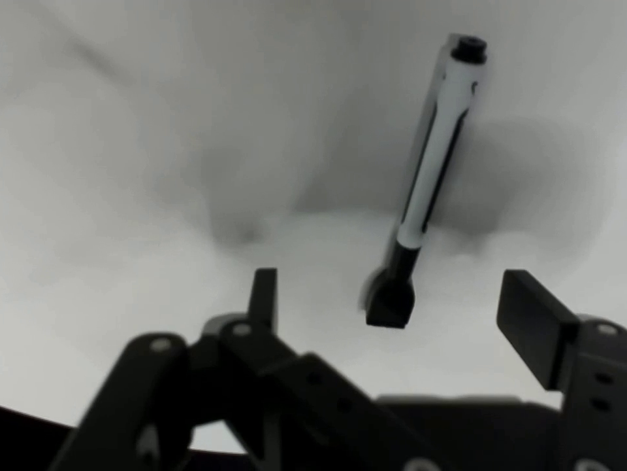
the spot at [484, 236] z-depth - 19.0 centimetres
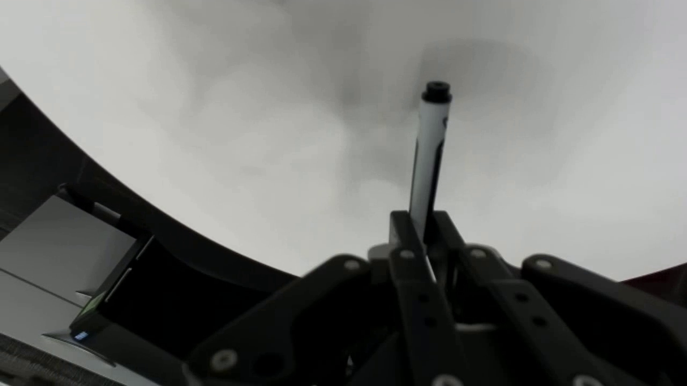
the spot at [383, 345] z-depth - 9.1 centimetres
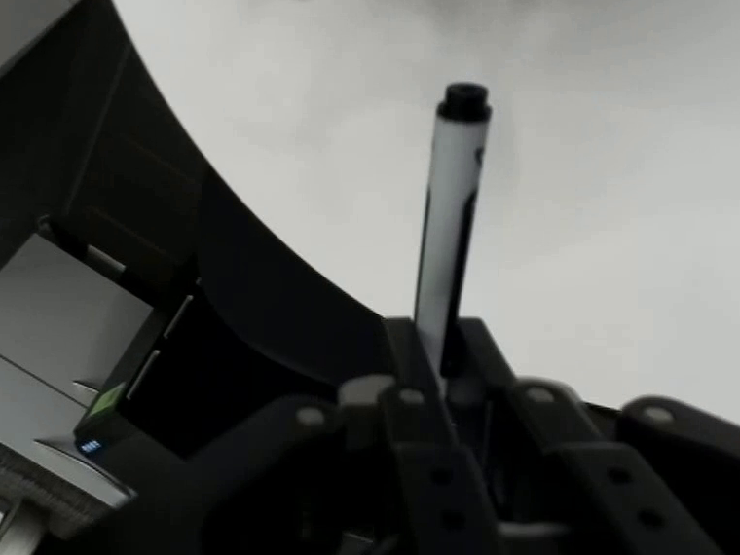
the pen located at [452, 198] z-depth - 15.2 centimetres
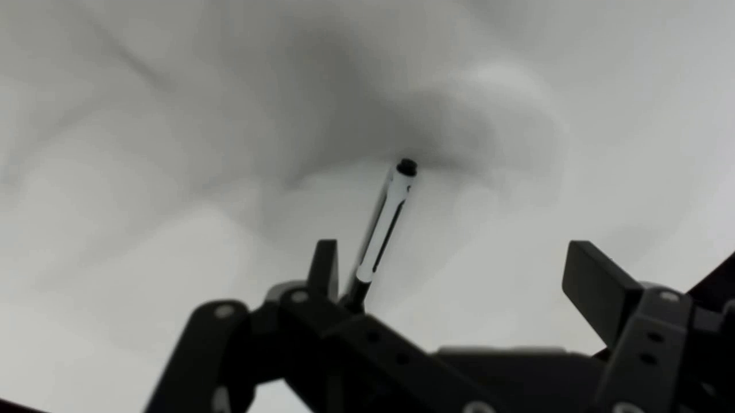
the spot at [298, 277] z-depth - 24.2 centimetres
